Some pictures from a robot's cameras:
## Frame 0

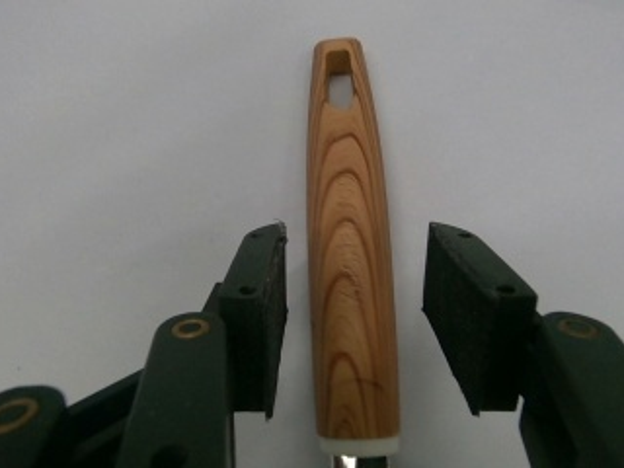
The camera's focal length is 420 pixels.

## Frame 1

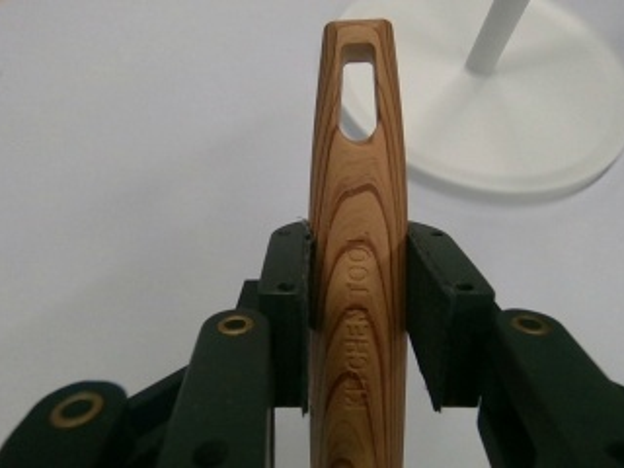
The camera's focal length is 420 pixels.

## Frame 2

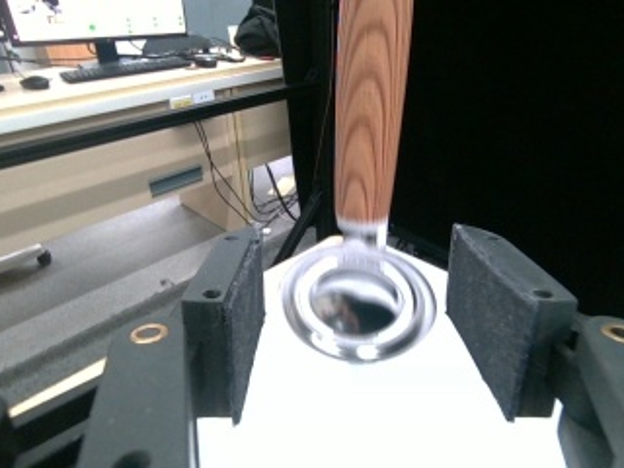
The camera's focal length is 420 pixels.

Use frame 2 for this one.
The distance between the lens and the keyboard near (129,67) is 152.2 cm.
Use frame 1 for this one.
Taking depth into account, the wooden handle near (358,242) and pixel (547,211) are 19.2 cm apart.
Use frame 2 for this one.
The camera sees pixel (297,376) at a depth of 45.9 cm.
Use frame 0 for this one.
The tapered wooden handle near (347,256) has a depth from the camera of 10.8 cm.
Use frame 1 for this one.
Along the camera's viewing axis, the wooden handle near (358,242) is 9.2 cm out.
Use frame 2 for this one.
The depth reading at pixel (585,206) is 103.8 cm.
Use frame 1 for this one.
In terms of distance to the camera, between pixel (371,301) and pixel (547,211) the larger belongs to pixel (547,211).
